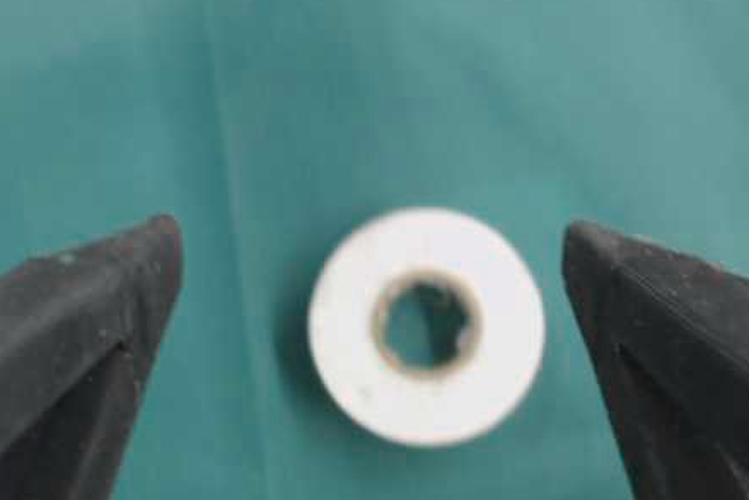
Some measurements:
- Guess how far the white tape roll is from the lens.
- 352mm
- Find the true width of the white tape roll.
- 77mm
